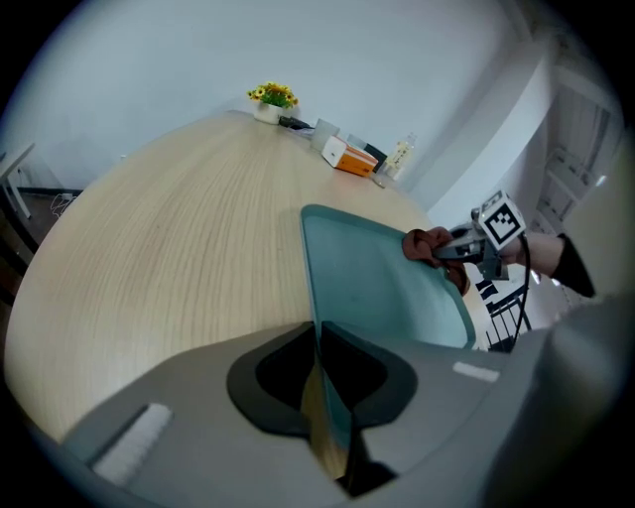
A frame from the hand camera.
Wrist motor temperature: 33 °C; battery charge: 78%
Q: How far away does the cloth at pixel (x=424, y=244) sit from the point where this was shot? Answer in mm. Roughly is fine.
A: 266mm
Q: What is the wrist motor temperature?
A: 33 °C
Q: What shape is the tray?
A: Rectangular with rounded corners
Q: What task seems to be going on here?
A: Wiping a tray with a cloth
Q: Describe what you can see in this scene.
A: A light wooden table stands against a pale wall, with yellow flowers in a white pot and a few boxes toward the back. A blue-green tray sits on the table, and a hand-held gripper with a black-and-white marker cube is holding a reddish-brown cloth over it. Dark gripper jaws are visible in the foreground.
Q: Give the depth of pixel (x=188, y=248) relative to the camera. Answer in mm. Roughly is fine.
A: 104mm
